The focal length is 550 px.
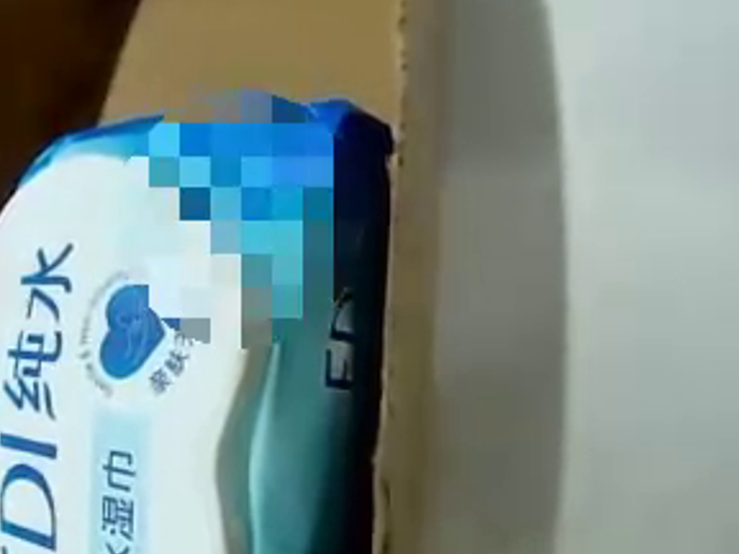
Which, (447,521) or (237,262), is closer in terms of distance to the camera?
(237,262)

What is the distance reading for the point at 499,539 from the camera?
0.400 ft

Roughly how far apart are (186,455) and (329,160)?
0.193 ft

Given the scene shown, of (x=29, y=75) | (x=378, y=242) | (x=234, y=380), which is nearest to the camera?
(x=234, y=380)

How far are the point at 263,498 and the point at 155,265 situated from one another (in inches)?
1.74

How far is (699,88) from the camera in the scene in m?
0.145

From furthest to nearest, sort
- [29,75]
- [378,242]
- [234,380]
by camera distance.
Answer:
[29,75] → [378,242] → [234,380]

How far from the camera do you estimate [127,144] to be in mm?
107

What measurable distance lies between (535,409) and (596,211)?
57 millimetres

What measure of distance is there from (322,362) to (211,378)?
2.1 centimetres

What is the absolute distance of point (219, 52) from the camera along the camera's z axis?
17.8 cm

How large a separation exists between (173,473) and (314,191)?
55mm

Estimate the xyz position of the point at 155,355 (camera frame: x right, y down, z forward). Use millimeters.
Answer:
(-36, 12, 85)

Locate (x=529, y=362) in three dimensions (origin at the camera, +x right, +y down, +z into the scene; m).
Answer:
(0.041, 0.021, 0.133)

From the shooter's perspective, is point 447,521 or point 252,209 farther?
point 447,521

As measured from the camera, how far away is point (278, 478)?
85 mm

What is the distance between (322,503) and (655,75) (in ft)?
0.518

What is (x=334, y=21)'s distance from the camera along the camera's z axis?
0.562ft

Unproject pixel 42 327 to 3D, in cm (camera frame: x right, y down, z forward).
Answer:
(-6.3, 0.6, 9.1)

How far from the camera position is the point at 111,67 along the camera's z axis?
0.621 feet

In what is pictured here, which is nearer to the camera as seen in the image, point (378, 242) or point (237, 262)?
point (237, 262)

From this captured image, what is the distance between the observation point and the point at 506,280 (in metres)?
0.140

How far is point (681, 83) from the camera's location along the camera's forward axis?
0.480ft
